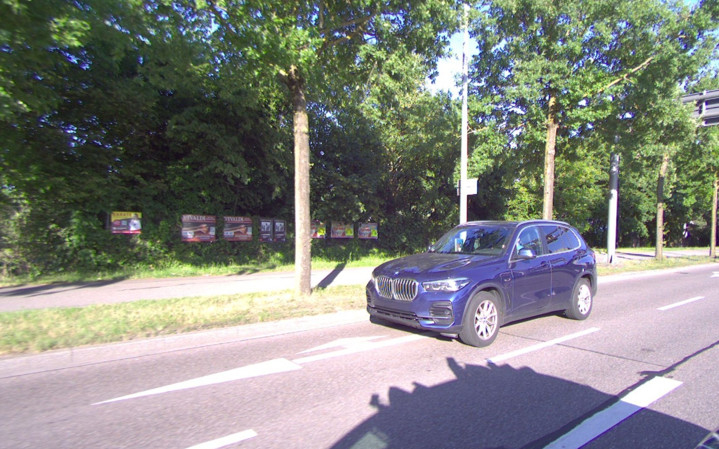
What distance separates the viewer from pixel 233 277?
11.5 metres

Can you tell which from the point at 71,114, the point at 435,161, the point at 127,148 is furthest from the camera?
the point at 435,161

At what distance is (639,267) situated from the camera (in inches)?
632

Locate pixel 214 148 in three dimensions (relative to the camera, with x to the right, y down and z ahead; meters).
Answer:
(-4.85, -2.44, 14.45)

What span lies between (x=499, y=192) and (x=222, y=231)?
56.0 ft

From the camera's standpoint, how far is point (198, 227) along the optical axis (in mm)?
14250

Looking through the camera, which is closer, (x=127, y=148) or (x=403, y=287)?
(x=403, y=287)

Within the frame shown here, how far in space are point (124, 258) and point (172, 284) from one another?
10.9 feet

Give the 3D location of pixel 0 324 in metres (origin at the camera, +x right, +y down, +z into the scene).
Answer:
(-5.03, 1.35, 6.09)

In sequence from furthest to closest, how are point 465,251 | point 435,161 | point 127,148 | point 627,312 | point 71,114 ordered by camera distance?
1. point 435,161
2. point 127,148
3. point 71,114
4. point 627,312
5. point 465,251

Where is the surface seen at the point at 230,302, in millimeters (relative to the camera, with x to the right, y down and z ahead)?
(-2476, 1449, 8275)

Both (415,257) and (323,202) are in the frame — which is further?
(323,202)

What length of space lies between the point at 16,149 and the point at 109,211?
2.53 metres

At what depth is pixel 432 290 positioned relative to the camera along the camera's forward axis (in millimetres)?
5764

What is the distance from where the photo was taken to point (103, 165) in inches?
527

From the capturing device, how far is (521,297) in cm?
624

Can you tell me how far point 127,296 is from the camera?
28.5ft

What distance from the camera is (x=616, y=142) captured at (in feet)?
51.3

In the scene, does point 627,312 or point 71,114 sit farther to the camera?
point 71,114

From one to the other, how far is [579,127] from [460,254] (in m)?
11.1

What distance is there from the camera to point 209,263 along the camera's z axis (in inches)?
564

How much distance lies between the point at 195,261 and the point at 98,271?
302 cm

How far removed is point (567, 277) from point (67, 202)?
12837 millimetres
